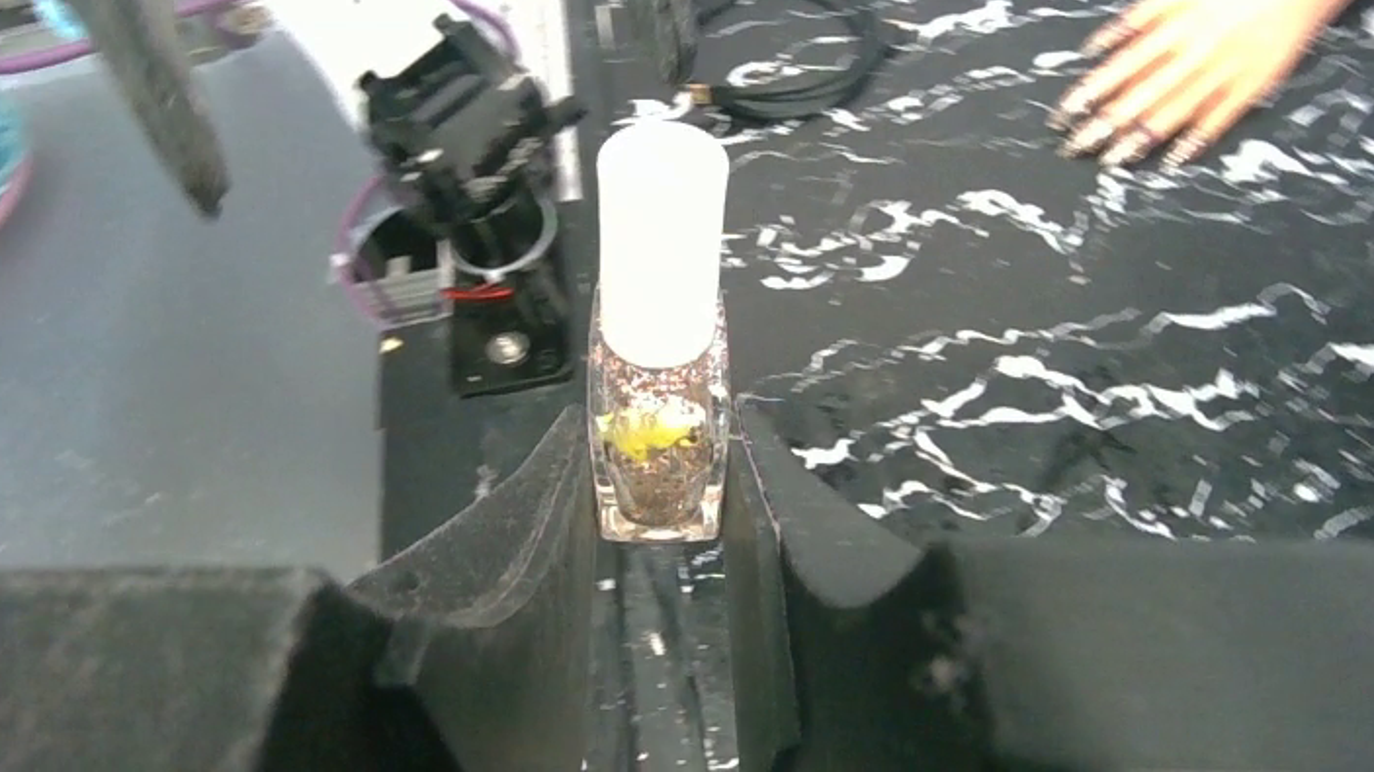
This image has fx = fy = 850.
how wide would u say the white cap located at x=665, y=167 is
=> Around 0.6 inches
